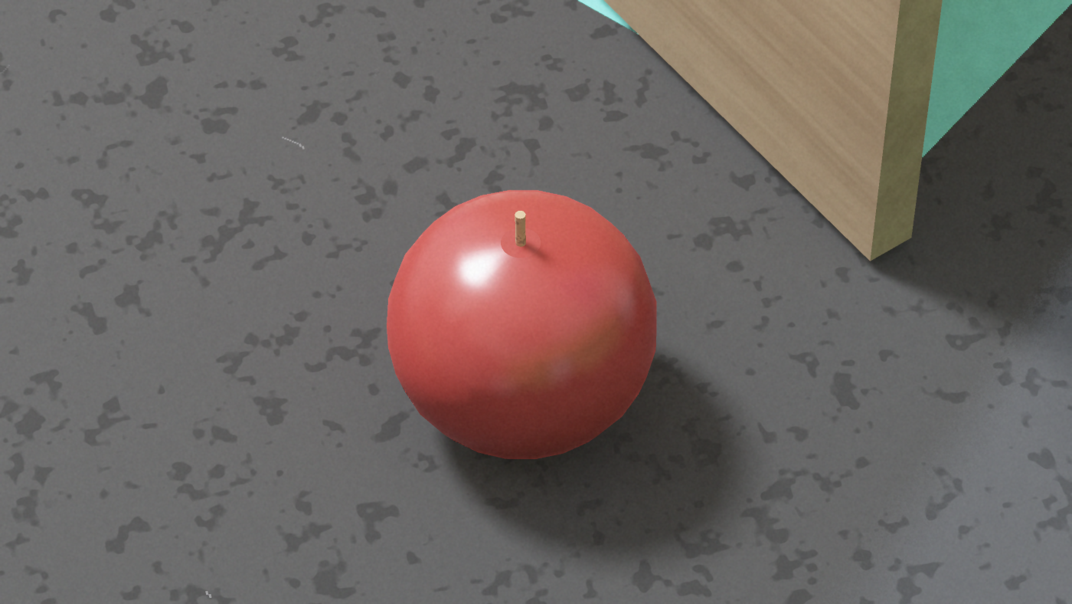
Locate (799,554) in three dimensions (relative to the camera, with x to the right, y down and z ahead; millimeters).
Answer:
(64, 62, 759)

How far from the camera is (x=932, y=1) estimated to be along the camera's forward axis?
29.52 inches

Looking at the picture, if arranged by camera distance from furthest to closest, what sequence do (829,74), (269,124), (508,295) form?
(269,124) > (829,74) > (508,295)

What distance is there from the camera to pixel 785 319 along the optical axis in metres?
0.81

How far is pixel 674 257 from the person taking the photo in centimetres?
82.0

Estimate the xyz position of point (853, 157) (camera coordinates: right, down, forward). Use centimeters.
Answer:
(8.1, -3.7, 79.6)

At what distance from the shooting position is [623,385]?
74.9 centimetres

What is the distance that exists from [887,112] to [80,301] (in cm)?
21.5

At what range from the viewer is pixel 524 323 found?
734 millimetres

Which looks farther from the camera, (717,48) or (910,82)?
(717,48)

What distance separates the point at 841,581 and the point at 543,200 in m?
0.12

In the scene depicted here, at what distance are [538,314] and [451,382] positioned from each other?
0.03 metres

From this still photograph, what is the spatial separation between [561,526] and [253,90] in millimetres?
171

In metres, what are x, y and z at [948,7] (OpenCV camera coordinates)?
(0.117, -0.083, 0.878)

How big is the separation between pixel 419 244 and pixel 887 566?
138mm

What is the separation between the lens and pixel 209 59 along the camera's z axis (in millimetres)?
868

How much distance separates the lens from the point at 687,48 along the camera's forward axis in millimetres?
847

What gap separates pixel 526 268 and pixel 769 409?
0.283 feet

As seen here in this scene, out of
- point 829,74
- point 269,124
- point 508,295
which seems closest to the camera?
point 508,295

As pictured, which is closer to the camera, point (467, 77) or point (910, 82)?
point (910, 82)

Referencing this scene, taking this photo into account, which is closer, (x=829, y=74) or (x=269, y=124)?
(x=829, y=74)

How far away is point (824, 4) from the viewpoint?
77.3cm

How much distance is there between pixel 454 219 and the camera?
754mm
